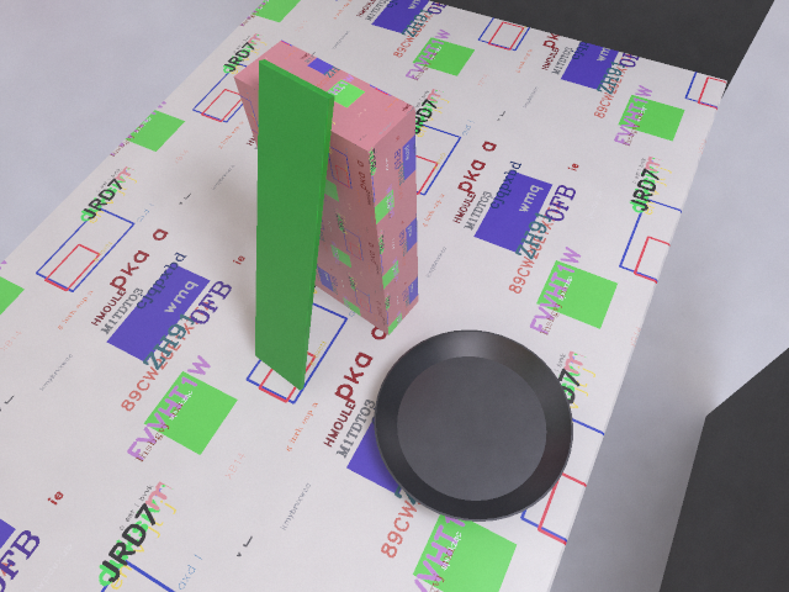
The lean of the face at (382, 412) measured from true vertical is 47°.
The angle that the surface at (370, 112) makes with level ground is 0°.
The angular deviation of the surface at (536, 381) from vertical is 49°.
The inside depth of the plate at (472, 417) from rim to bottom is 0.014 metres.
